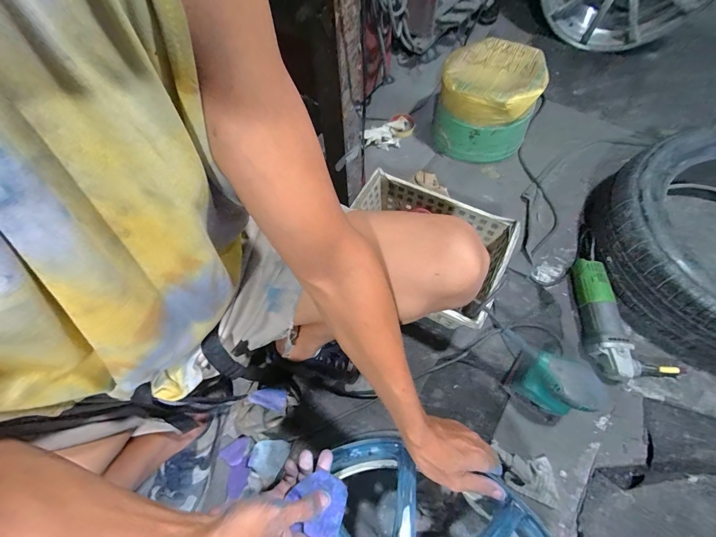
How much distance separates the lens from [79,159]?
0.161m

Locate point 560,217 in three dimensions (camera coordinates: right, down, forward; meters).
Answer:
(0.516, -0.129, 0.802)

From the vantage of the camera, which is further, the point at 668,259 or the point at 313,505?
the point at 668,259

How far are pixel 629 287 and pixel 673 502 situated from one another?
1.232ft

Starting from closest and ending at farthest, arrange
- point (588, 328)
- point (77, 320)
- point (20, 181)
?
point (20, 181) → point (77, 320) → point (588, 328)

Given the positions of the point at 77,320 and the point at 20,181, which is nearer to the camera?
the point at 20,181

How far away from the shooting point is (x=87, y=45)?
0.456ft

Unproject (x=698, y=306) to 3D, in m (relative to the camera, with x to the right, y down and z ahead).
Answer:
(0.596, 0.066, 0.551)

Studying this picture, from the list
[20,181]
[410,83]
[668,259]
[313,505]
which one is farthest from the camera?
[410,83]

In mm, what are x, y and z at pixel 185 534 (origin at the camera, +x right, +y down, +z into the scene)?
(-157, 243, 288)

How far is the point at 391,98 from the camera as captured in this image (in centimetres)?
112.5

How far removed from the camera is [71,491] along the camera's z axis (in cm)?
27.4

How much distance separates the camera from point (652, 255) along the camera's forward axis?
0.588 metres

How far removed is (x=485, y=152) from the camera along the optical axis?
84.7 cm

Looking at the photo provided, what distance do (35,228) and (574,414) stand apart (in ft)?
2.558

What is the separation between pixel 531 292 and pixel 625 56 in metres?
1.030

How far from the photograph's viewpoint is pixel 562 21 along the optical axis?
117.8 centimetres

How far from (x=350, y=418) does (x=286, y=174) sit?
54.3 cm

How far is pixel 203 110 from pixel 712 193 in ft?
3.784

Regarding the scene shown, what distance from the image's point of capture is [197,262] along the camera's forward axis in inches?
9.54

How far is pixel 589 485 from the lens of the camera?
1.810 ft

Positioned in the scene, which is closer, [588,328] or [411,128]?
[588,328]

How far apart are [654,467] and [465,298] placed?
1.836 feet
